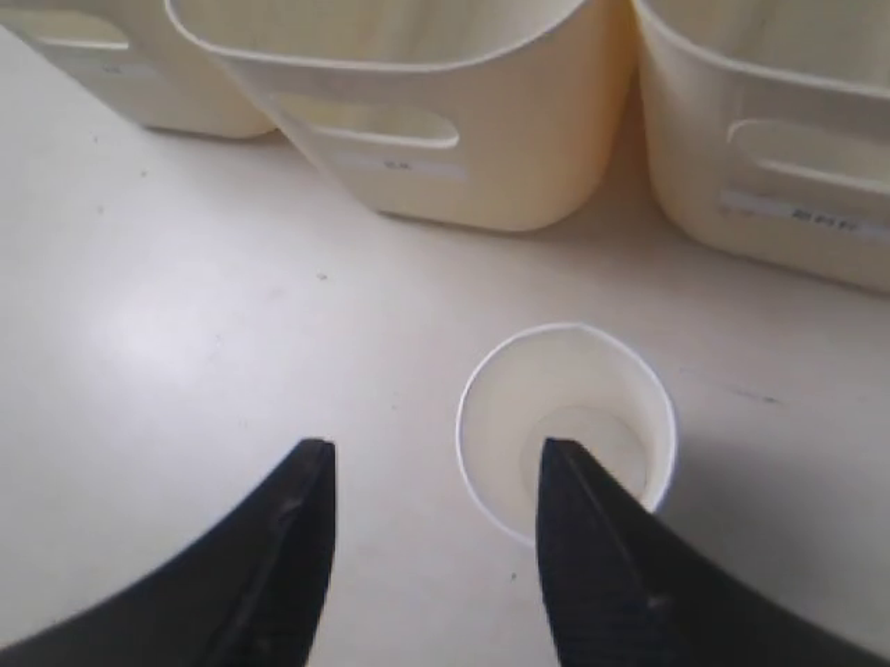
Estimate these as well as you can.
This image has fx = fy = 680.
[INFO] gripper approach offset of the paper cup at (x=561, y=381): 160 millimetres
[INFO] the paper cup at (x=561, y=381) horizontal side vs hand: right
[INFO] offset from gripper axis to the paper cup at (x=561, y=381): right 53 millimetres / down 60 millimetres
